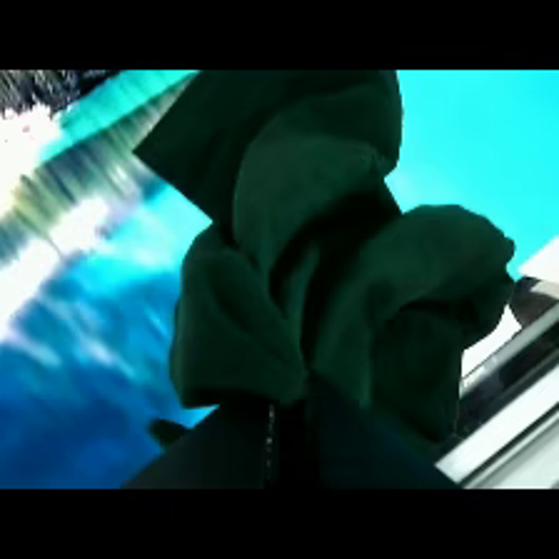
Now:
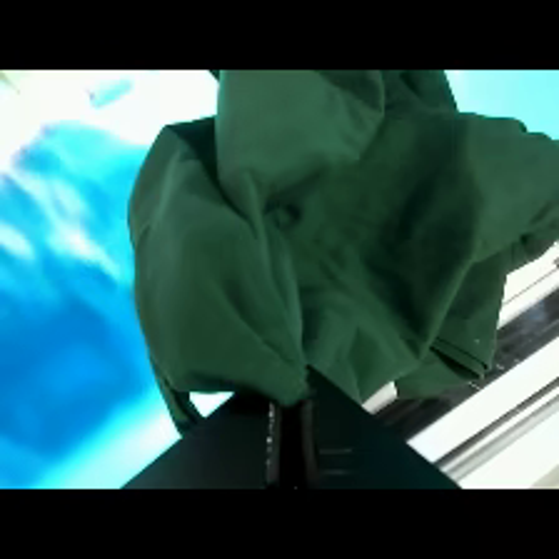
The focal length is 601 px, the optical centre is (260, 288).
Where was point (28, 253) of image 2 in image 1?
[57, 359]
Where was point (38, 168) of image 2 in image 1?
[62, 288]
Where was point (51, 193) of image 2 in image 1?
[74, 308]
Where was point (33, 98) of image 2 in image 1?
[56, 232]
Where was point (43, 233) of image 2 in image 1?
[69, 342]
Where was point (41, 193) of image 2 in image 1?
[65, 309]
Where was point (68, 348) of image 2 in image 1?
[94, 438]
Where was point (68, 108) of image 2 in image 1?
[85, 237]
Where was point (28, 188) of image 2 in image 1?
[55, 305]
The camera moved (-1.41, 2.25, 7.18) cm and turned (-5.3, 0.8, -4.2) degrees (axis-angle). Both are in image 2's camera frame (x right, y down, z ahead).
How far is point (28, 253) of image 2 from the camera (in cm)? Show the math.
Same point in image 1: (57, 359)
Lens distortion: small
Corrected for the turn = (57, 359) rotated by (5.3, -0.8, 4.2) degrees = (46, 288)
Disparity in y = 288 - 253 = 35 px
Pixels from centre = 288 - 288 = 0 px
Depth = (focal length × move down - pixels from centre × move ahead) / disparity = (601 × 2.25 - 0 × 7.18) / 35 = (1352.25 - 0) / 35 = 1352.25 / 35 = 38.6 cm
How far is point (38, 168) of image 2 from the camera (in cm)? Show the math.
Same point in image 1: (62, 288)
Lens distortion: small
Corrected for the turn = (62, 288) rotated by (5.3, -0.8, 4.2) degrees = (54, 217)
Disparity in y = 217 - 168 = 49 px
Pixels from centre = 217 - 288 = -71 px
Depth = (focal length × move down - pixels from centre × move ahead) / disparity = (601 × 2.25 - (-71) × 7.18) / 49 = (1352.25 - (-509.78)) / 49 = 1862.03 / 49 = 38.0 cm
